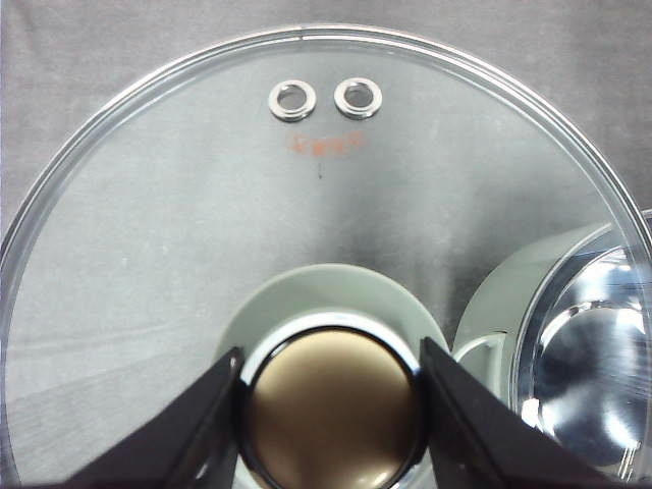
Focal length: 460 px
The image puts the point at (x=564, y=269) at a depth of 29.0 cm.
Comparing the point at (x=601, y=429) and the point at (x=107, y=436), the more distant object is the point at (x=107, y=436).
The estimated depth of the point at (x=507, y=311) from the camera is 30.6 cm.
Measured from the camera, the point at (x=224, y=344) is 11.8 cm away.
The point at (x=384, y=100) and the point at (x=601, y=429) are 32.5 cm apart.
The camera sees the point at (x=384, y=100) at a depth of 45.1 cm.
